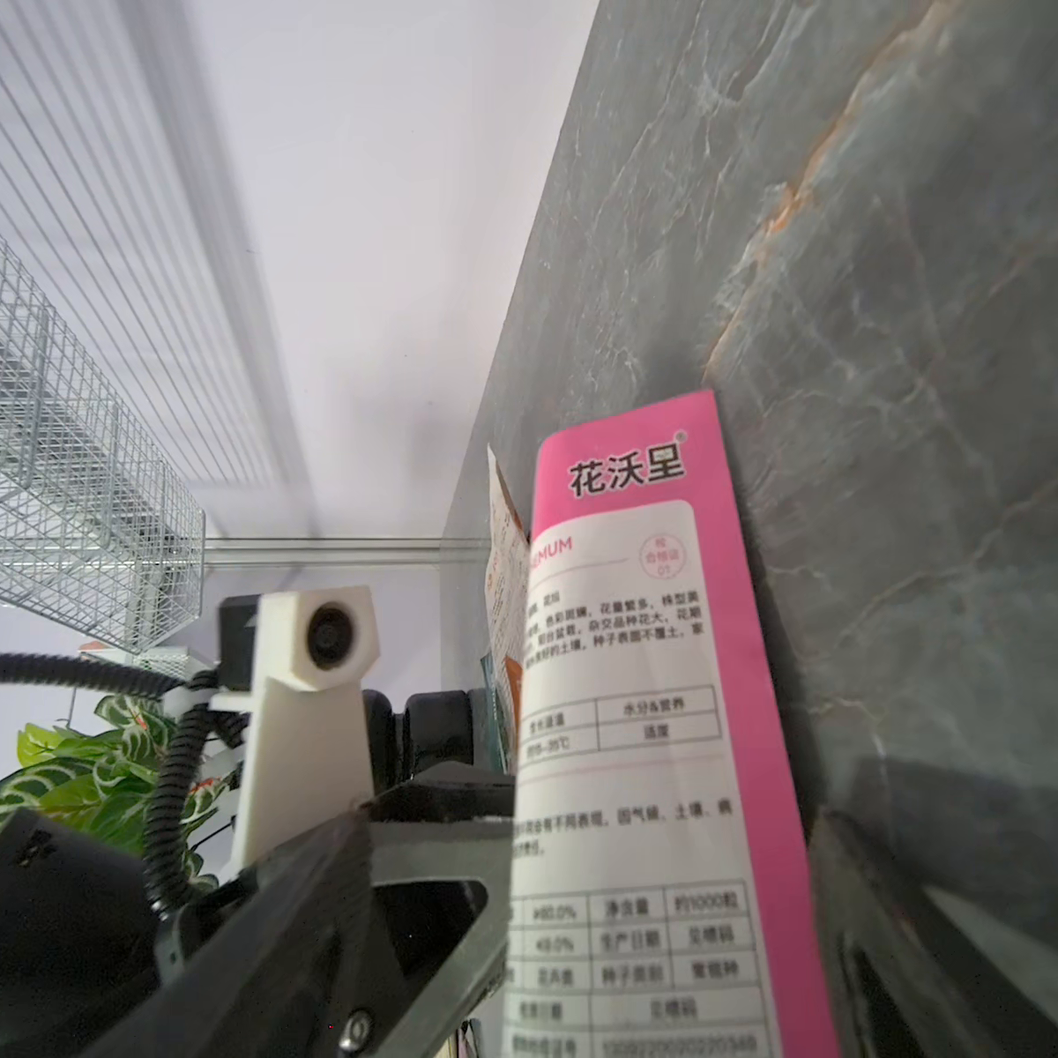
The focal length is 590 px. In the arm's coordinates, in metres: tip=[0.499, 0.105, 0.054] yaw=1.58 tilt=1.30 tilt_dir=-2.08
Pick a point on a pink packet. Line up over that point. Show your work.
Pink packet: pixel (665, 957)
Going straight down, the gripper lands at: (669, 839)
Offset right in the picture ≈ 0.004 m
Offset up in the picture ≈ -0.014 m
Picture right, in the arm's axes = (cos(yaw), sin(yaw)) = (cos(1.58), sin(1.58)) = (-0.009, 1.000)
Picture up, in the arm's axes = (-sin(yaw), cos(yaw)) = (-1.000, -0.009)
Move = offset right × picture right + offset up × picture up = 0.004 × (-0.009, 1.000) + (-0.014) × (-1.000, -0.009) = (0.014, 0.004) m
Goal = tip + move = (0.499, 0.105) + (0.014, 0.004) = (0.513, 0.109) m
Length of the move = √(0.014² + 0.004²) = 0.015 m
Lined up already (within 0.02 m)? 0.015 < 0.02, so yes
